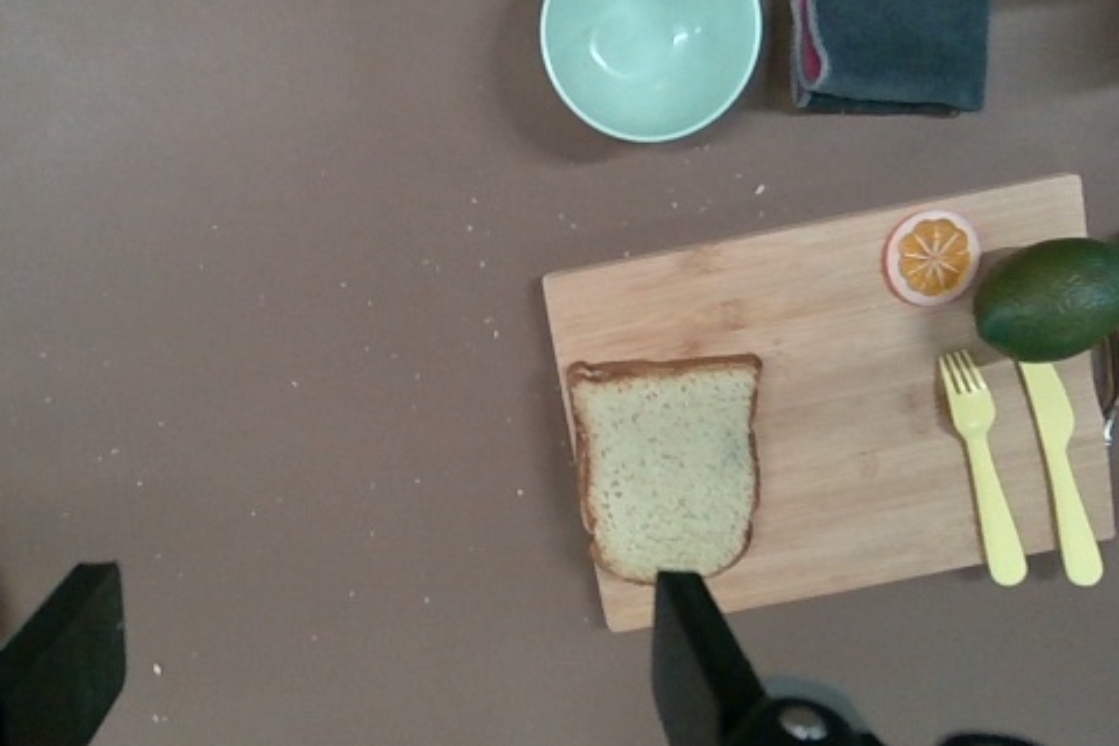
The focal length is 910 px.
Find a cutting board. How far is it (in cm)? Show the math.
Pixel: (866, 493)
Edge pixels: (809, 224), (877, 583)
Span in pixels = sqrt((877 - 809)^2 + (583 - 224)^2) = 365 px
Physical span: about 23.9 cm
Distance from the camera = focal length * physical span / span in pixels = 910 * 23.9 / 365 = 59.6 cm
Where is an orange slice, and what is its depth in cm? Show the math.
Pixel: (933, 248)
Edge pixels: (884, 257), (980, 257)
Span in pixels = 980 - 884 = 96 px
Physical span: about 5.8 cm
Distance from the camera = focal length * physical span / span in pixels = 910 * 5.8 / 96 = 55.0 cm
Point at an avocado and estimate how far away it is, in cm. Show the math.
Pixel: (1059, 294)
Edge pixels: (1054, 238), (1054, 360)
Span in pixels = 360 - 238 = 122 px
Physical span: about 6.8 cm
Distance from the camera = focal length * physical span / span in pixels = 910 * 6.8 / 122 = 50.7 cm
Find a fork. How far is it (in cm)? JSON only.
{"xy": [970, 399], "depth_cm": 54.6}
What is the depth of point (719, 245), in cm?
54.7
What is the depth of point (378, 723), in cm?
60.7
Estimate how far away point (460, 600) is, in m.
0.59
